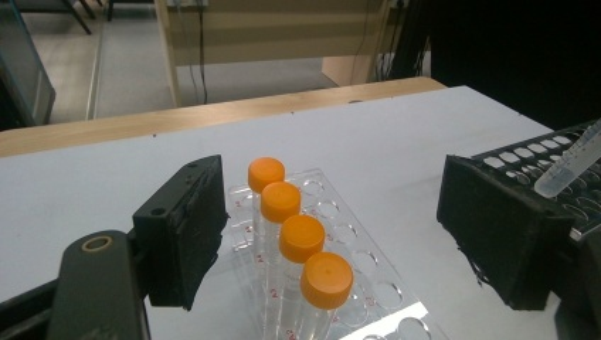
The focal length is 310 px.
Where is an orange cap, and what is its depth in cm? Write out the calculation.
Location: (326, 278)
Opposite edges: (317, 307), (335, 253)
Apparent span = sqrt((335 - 317)^2 + (307 - 253)^2) = 57 px
True span ≈ 2.2 cm
Depth = focal length * true span / apparent span = 310 * 2.2 / 57 = 12.0 cm
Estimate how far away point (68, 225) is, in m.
0.275
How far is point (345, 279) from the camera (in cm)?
12.3
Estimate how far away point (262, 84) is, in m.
2.173
